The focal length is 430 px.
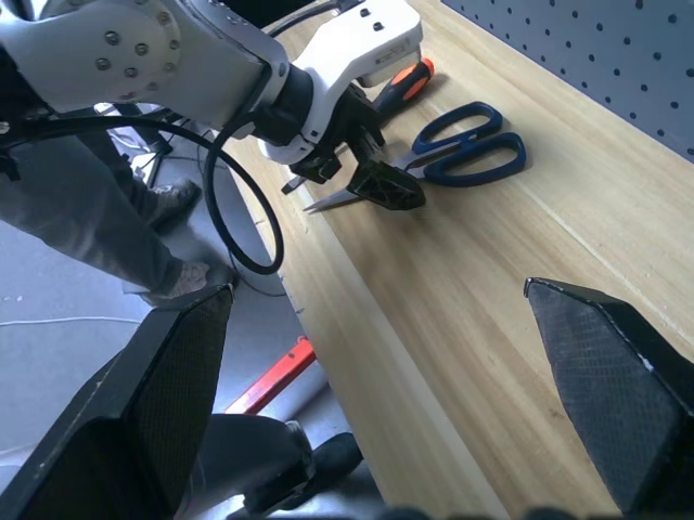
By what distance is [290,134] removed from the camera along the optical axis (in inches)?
10.10

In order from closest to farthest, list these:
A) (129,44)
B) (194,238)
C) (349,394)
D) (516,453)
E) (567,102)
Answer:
(129,44), (516,453), (349,394), (567,102), (194,238)

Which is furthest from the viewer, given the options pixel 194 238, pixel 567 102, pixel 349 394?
pixel 194 238

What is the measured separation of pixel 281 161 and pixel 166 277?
85.1 centimetres

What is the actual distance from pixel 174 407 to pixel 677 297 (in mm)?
281

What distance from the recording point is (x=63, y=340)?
1.177m

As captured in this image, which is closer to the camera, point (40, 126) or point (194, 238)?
point (40, 126)

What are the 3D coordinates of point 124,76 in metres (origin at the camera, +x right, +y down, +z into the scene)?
(-0.097, -0.083, 0.189)

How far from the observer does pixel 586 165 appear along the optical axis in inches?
11.88

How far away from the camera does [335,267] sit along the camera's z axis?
1.057 ft

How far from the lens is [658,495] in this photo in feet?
0.209

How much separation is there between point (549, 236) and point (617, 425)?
0.779 feet

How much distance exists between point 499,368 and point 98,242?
846mm

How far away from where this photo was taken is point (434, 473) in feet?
0.775

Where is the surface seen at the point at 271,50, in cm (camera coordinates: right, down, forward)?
(-3.9, -11.6, 23.3)

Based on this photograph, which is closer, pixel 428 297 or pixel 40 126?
pixel 40 126

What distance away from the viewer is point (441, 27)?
430mm

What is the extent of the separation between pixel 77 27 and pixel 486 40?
1.158 ft

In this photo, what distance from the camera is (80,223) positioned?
2.681 feet

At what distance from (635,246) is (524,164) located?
0.309ft

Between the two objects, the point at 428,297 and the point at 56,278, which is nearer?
the point at 428,297

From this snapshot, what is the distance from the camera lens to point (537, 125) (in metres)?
0.332

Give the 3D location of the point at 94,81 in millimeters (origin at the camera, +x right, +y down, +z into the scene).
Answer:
(-108, -79, 185)
